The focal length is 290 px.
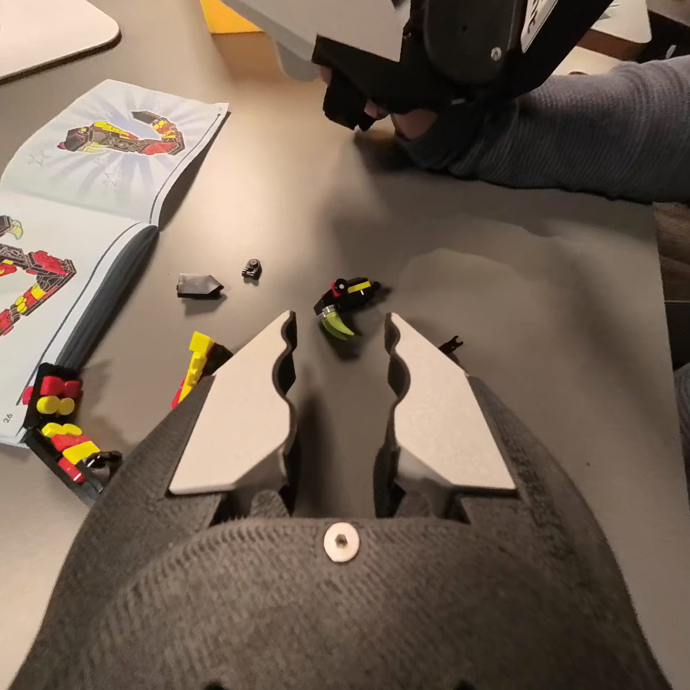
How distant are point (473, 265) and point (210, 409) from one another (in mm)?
191

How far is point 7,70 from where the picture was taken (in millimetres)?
220

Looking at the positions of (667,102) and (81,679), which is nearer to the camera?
(81,679)

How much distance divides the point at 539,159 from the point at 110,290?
0.301 m

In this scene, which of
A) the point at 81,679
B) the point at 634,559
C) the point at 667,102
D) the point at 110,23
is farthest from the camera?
the point at 110,23

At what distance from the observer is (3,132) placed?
203mm

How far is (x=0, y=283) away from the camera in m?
0.149

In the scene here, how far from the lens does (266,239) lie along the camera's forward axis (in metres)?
0.192

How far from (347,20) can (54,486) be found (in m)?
0.245

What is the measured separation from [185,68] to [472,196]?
270 mm

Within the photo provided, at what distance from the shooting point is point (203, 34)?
27.5 cm

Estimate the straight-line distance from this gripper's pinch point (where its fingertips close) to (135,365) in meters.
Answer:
0.114

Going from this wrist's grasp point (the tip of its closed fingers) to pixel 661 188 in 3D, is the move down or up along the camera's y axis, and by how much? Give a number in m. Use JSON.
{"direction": "up", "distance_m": 0.107}

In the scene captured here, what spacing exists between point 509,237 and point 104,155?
29.0cm

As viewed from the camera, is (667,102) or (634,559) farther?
(667,102)

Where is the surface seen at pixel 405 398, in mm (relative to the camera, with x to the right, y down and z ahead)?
(18, 16, 85)

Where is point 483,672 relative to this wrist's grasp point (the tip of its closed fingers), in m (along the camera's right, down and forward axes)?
(0.018, 0.058, -0.114)

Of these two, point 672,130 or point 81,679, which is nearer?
point 81,679

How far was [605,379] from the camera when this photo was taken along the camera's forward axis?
0.179 metres

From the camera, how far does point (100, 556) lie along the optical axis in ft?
0.169

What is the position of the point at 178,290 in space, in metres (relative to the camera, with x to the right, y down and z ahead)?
(-0.093, -0.030, 0.162)

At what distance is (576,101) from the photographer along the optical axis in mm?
198

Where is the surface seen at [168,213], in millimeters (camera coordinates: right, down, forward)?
(-117, -87, 192)

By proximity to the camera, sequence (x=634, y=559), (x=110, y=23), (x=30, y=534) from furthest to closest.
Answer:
(x=110, y=23), (x=634, y=559), (x=30, y=534)

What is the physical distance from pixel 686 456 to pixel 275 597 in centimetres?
27.1

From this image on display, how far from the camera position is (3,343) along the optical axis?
14.0 centimetres

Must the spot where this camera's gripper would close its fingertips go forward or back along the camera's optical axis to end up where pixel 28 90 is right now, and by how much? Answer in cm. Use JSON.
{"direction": "forward", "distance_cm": 6.9}
